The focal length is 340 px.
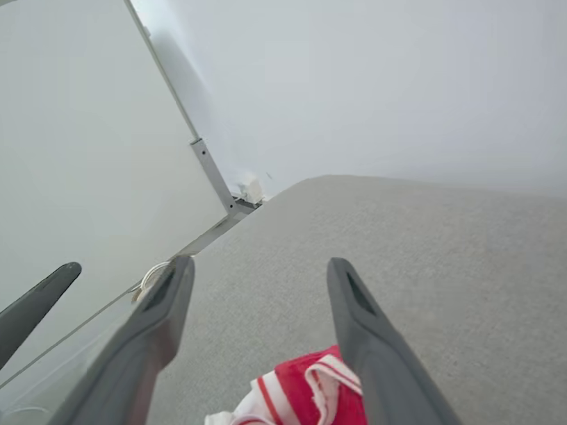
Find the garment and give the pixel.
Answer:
(292, 417)

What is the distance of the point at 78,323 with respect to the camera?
0.933m

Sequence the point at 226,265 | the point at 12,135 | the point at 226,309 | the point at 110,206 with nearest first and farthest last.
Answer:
the point at 226,309, the point at 226,265, the point at 12,135, the point at 110,206

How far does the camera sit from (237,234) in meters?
0.562

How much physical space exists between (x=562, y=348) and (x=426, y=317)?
81 mm

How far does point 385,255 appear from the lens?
33.8 cm

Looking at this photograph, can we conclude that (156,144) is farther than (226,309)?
Yes

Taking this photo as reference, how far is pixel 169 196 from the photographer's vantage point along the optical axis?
1.111m

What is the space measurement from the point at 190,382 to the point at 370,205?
291 mm

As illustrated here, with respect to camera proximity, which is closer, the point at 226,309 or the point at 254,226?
the point at 226,309

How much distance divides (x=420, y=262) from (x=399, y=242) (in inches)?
1.62

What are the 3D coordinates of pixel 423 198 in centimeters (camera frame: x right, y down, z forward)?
(15.6, -1.4, 39.6)

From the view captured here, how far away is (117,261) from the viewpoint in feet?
3.336

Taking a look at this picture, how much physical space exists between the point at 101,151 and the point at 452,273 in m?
0.998

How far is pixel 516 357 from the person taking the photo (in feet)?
0.670

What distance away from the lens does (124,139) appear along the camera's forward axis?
1.021m

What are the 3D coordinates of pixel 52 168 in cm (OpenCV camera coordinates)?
(-62.3, -12.0, 89.1)

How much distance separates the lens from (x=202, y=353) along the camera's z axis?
0.347 m
